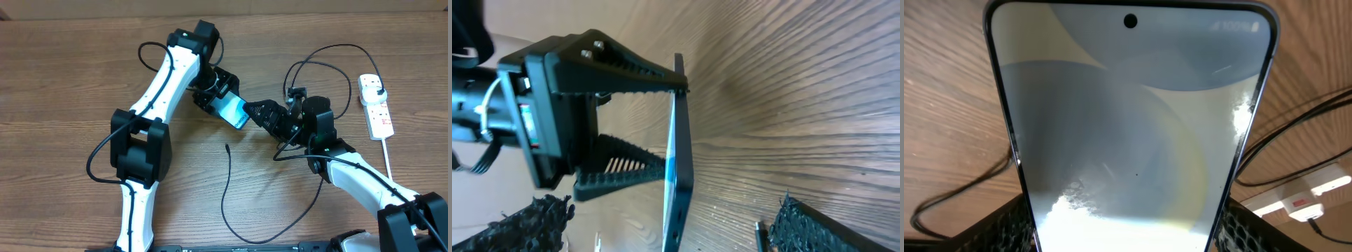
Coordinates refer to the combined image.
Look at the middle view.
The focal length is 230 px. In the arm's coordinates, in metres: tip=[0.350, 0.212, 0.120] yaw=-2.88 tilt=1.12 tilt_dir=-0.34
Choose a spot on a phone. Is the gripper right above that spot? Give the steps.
Phone: at (679, 175)
Spot straight below the gripper: (673, 208)
Offset right in the image ≈ 0.009 m
Offset up in the image ≈ 0.014 m
Image right, in the arm's axes = (cos(yaw), sin(yaw)) = (cos(-2.88), sin(-2.88)) = (-0.966, -0.259)
Image up, in the arm's axes = (-sin(yaw), cos(yaw)) = (0.259, -0.966)
Move = offset right × image right + offset up × image up = 0.009 × (-0.966, -0.259) + 0.014 × (0.259, -0.966) = (-0.005, -0.016) m
New position = tip + move = (0.350, 0.212) + (-0.005, -0.016) = (0.345, 0.196) m
Length of the move = √((-0.005)² + (-0.016)²) = 0.017 m
Lined up (within 0.02 m)? 0.017 < 0.02, so yes
